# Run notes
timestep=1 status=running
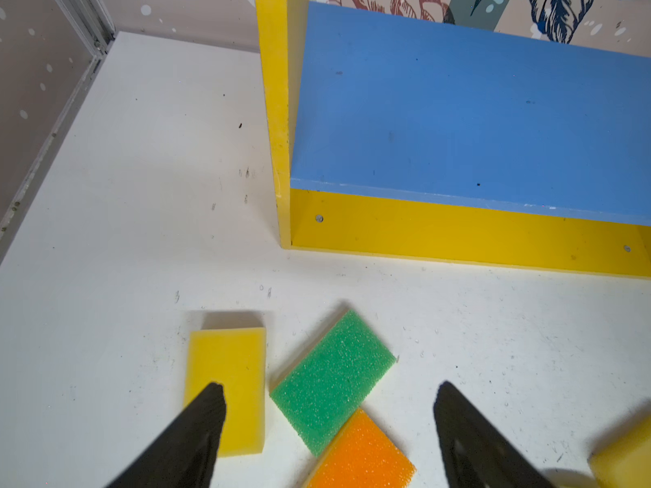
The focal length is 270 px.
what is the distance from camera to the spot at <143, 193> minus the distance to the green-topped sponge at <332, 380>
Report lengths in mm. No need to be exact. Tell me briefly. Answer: Approximately 68 mm.
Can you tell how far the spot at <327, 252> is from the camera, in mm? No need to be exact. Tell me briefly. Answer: Depth: 336 mm.
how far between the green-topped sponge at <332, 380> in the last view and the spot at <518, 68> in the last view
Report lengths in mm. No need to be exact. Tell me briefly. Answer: About 348 mm.
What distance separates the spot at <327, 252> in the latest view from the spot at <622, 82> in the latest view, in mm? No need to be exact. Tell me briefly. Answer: The distance is about 359 mm.
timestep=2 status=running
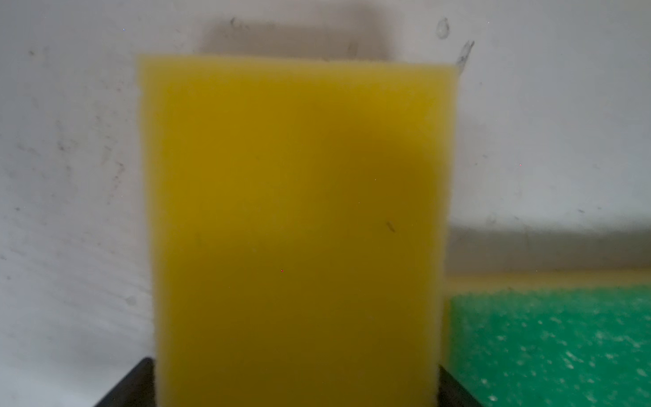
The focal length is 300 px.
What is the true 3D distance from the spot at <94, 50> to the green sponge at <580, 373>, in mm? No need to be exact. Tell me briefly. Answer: Approximately 167 mm.
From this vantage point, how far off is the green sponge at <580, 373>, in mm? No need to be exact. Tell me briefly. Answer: Maybe 99 mm.
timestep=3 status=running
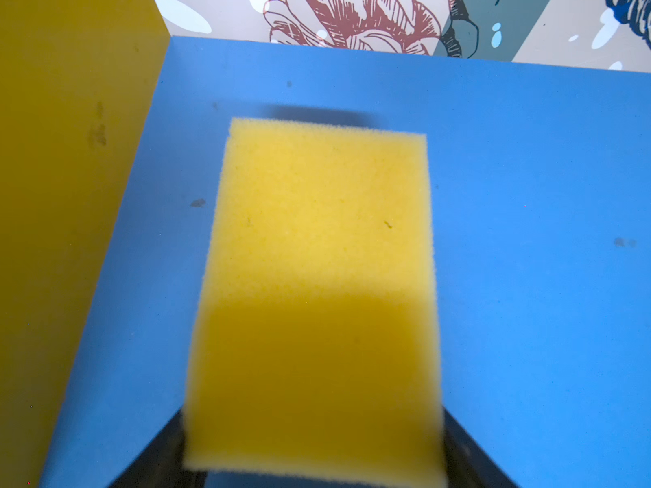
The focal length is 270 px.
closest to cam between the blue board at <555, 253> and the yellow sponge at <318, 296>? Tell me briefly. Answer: That's the yellow sponge.
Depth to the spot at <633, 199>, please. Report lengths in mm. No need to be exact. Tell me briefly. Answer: Depth: 133 mm.
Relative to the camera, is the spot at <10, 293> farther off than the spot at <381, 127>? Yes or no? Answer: no
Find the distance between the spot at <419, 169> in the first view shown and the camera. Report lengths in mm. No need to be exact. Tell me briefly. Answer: Around 218 mm.
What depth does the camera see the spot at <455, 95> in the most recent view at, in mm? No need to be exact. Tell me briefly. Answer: Its depth is about 143 mm.
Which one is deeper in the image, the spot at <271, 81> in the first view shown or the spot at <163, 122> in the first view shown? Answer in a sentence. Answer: The spot at <163, 122> in the first view shown lies farther out.
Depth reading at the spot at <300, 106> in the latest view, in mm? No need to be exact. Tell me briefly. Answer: Looks like 135 mm.
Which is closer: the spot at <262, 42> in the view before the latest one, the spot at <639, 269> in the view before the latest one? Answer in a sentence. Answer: That's the spot at <262, 42> in the view before the latest one.
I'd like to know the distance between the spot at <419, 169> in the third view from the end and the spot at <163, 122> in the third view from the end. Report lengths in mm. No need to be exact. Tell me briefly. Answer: Just about 354 mm.
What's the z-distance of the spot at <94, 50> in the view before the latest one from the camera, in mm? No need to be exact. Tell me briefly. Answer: Maybe 78 mm.
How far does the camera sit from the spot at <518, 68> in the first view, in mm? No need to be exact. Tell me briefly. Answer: Around 273 mm.
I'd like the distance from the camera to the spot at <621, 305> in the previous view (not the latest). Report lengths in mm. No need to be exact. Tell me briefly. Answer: About 99 mm from the camera.
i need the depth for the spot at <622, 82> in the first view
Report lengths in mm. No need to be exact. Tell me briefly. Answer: Approximately 284 mm.
